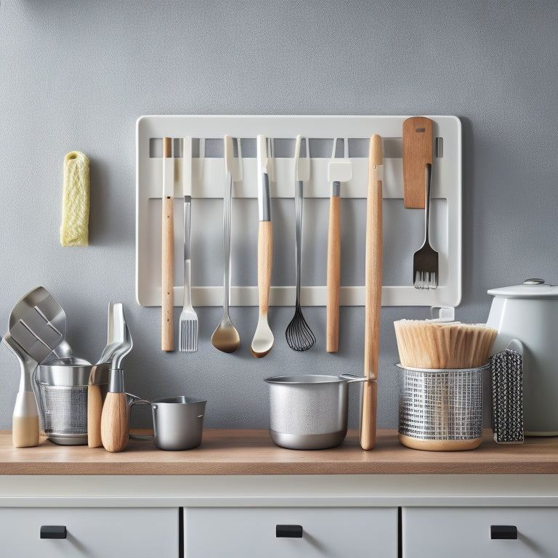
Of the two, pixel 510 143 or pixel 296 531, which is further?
pixel 510 143

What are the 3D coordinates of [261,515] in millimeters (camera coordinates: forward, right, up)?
(1193, -33, -459)

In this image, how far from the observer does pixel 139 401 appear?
131cm

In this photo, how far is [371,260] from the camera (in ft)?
4.45

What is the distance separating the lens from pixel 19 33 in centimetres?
158

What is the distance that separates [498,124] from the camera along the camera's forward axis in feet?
5.19

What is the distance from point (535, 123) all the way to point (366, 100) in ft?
1.45

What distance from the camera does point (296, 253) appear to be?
1.55 meters

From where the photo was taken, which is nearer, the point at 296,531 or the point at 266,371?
the point at 296,531

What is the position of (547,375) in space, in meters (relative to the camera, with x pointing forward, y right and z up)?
(1.42, 0.62, -0.22)

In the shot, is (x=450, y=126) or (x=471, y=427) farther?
(x=450, y=126)

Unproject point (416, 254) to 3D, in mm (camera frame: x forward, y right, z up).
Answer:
(1551, 347, 61)

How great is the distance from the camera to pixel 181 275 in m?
1.56

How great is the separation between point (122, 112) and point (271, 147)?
0.39 metres

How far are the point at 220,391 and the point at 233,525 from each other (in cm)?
42

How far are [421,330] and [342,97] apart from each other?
658 mm

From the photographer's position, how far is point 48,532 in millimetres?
1178

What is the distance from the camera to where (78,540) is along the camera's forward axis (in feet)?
3.91

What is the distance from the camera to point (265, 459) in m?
1.21

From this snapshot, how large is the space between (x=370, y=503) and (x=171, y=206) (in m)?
0.83

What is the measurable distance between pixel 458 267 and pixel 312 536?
748mm
